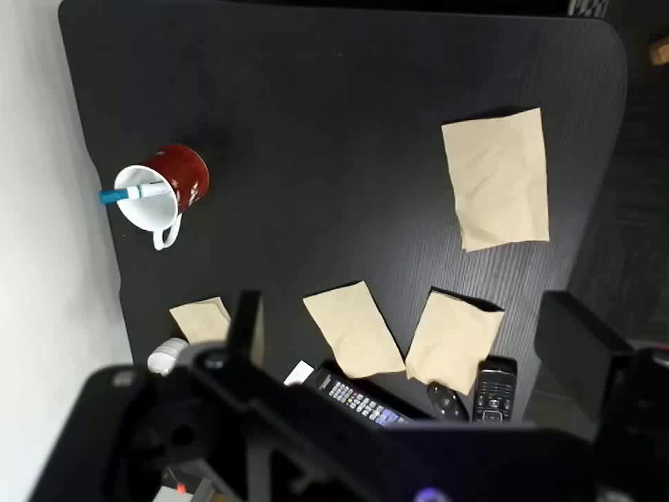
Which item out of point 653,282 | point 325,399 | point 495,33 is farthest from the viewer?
point 653,282

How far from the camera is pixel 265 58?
61.6 cm

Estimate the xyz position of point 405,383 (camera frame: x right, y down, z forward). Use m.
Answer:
(0.114, 0.215, 0.837)

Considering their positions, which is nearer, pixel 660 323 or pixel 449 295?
pixel 449 295

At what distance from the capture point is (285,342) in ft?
2.772

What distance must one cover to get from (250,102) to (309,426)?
0.610 metres

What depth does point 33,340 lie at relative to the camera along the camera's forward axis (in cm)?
81.7

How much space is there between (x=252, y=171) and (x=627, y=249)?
4.402 ft

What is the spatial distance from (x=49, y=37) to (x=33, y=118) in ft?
0.426

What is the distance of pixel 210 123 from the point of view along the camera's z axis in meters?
0.672

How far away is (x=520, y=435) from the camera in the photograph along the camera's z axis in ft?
0.317

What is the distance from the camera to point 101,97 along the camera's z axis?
0.687 meters

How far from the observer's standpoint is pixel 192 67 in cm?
63.9

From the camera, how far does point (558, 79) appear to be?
22.38 inches

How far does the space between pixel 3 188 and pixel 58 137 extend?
130mm

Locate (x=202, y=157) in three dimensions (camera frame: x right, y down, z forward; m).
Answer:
(-0.184, -0.131, 0.703)

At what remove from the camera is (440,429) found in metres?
0.098

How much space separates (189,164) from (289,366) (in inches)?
15.07

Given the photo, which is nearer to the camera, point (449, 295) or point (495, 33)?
point (495, 33)

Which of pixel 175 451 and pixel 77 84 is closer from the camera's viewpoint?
pixel 175 451

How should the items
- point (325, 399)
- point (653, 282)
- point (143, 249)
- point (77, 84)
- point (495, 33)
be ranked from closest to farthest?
point (325, 399), point (495, 33), point (77, 84), point (143, 249), point (653, 282)

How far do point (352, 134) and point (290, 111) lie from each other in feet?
0.275

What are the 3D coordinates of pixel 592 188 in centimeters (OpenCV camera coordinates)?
(29.8, -7.2, 61.4)
